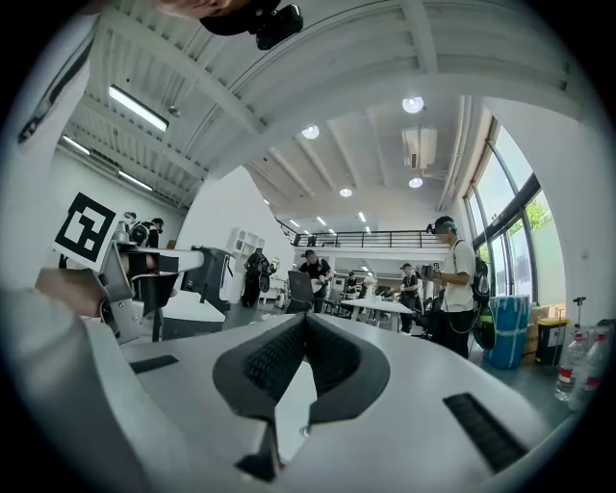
Pick the nearer of the spot at pixel 207,189 and the spot at pixel 241,187.

The spot at pixel 207,189

Taking depth into account, what's the distance between the spot at pixel 207,189 and the spot at pixel 410,210?

22.3 feet

Taking depth into account, what's the distance between the spot at pixel 226,123 and the spot at pixel 414,225?

21.3 feet

Give the depth of the spot at pixel 414,225 relative to the camera.

16.6 feet

How far does the camera sit from the spot at pixel 226,123?

4.8 feet

Which is the more distant of the spot at pixel 374,198 and the spot at pixel 410,210?

The spot at pixel 374,198

